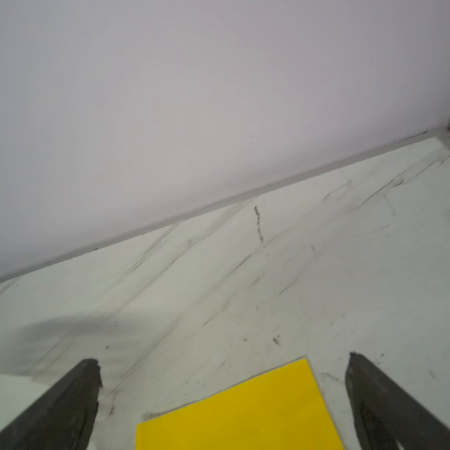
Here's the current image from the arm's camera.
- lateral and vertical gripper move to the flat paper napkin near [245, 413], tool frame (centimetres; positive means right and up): [3, -19]
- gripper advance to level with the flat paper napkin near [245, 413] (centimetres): 9
